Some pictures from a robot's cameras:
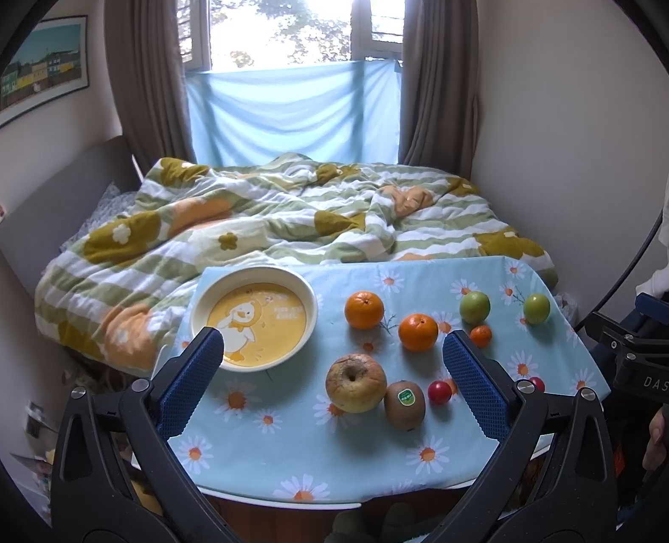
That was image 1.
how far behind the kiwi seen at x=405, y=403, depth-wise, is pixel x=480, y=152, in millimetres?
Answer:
917 millimeters
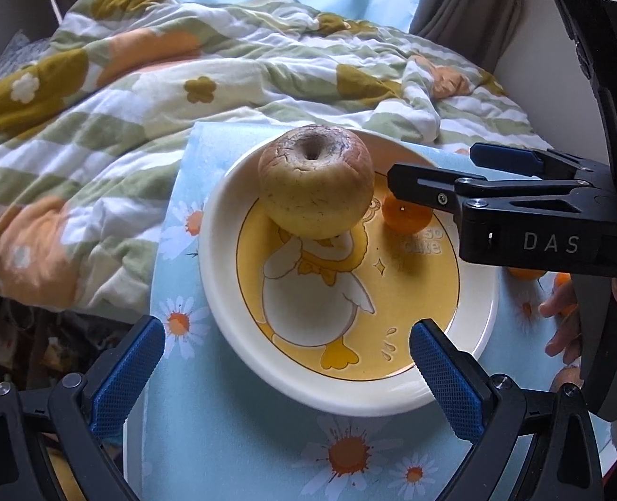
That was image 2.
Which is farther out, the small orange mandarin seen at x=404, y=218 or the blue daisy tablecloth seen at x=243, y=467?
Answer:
The small orange mandarin
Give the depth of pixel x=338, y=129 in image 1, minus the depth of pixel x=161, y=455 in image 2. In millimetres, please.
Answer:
1299 millimeters
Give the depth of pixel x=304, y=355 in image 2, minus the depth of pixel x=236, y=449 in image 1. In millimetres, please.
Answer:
-89 millimeters
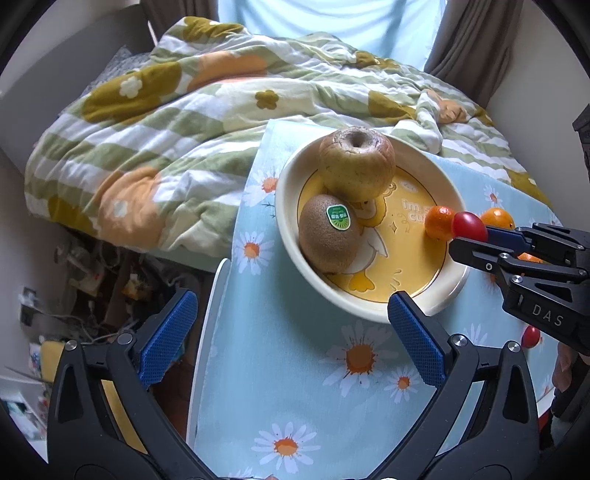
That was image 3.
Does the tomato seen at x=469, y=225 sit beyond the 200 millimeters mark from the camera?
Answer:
No
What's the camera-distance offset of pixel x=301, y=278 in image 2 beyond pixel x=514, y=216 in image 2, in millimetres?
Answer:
102 millimeters
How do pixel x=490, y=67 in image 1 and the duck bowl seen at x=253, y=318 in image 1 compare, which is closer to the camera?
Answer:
The duck bowl seen at x=253, y=318 in image 1
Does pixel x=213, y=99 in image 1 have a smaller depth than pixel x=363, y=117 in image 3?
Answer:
No
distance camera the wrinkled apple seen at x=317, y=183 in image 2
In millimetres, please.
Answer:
145 millimeters
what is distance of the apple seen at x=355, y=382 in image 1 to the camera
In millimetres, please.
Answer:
270 millimeters
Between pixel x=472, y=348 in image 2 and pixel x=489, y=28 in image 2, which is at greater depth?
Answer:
Pixel x=489, y=28 in image 2
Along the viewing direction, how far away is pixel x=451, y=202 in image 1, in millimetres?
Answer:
1010 millimeters
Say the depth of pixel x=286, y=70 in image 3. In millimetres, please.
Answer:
654 millimeters
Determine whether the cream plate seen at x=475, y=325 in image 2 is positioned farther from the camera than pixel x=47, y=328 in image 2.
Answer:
No
